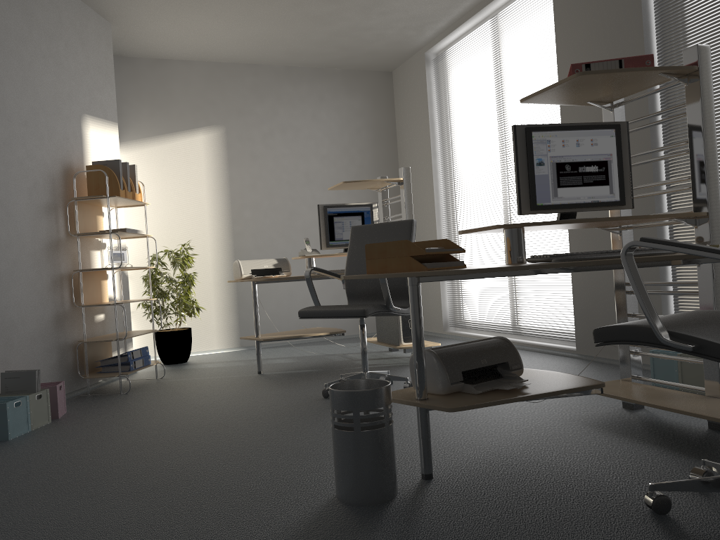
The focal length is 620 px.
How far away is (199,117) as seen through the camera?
637 centimetres

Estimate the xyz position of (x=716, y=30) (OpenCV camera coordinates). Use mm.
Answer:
(1959, -1317, 3430)

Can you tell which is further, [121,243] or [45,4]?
[121,243]

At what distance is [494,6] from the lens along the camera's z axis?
17.6 ft

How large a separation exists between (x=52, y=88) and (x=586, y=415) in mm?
4051

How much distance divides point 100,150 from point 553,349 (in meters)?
3.91

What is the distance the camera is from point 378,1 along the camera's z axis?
207 inches

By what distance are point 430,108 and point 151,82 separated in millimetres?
2820

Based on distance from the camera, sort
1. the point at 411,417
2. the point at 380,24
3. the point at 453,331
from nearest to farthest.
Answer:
the point at 411,417 → the point at 380,24 → the point at 453,331

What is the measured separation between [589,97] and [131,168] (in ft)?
11.3

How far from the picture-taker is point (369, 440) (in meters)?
1.99

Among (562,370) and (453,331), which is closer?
(562,370)

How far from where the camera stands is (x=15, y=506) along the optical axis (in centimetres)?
220

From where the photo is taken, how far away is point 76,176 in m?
4.63

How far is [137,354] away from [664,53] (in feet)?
13.3

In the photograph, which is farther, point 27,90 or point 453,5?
point 453,5

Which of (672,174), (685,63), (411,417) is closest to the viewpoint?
(685,63)

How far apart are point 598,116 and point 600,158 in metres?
1.77

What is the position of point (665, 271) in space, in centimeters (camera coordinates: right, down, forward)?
(188, 1, 383)

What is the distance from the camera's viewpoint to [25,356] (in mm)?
3906

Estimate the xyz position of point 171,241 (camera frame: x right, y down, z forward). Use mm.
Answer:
(-1883, -285, 6243)

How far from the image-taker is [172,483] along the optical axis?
234 centimetres

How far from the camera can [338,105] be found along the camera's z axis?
692cm
